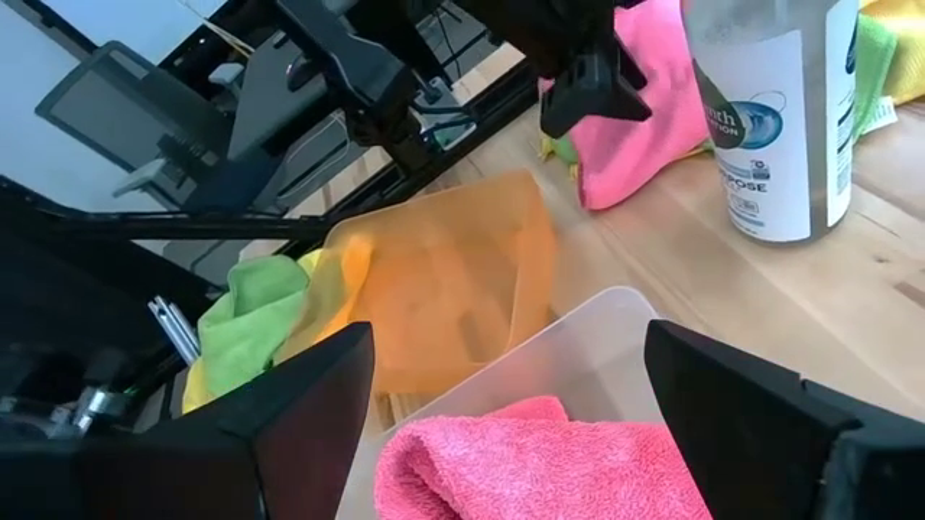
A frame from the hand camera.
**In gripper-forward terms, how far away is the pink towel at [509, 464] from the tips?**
The forward offset of the pink towel at [509, 464] from the gripper's fingertips along the gripper's pointing direction is 112 mm.

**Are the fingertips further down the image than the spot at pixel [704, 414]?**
No.

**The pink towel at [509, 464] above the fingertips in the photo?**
No.

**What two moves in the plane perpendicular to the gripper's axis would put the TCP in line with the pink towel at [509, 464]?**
To center the pink towel at [509, 464] on the tool axis, the gripper moves 11 mm to the right and 145 mm down.

